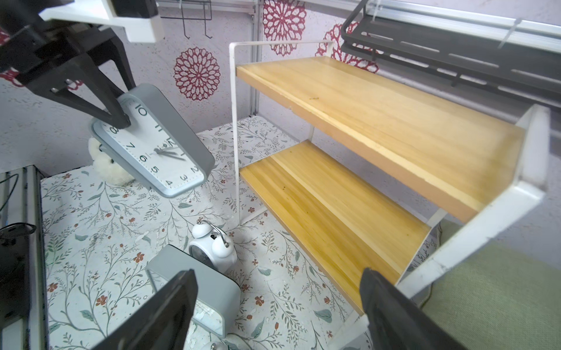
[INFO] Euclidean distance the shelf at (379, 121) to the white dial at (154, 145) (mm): 278
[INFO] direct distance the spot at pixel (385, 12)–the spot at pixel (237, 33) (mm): 508
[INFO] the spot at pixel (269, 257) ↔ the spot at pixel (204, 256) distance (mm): 141
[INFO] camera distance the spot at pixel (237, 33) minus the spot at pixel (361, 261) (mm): 452
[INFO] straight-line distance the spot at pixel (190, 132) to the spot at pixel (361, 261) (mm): 296
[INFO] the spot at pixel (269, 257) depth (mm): 433
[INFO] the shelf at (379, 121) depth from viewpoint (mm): 193
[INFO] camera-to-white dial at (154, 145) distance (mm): 267
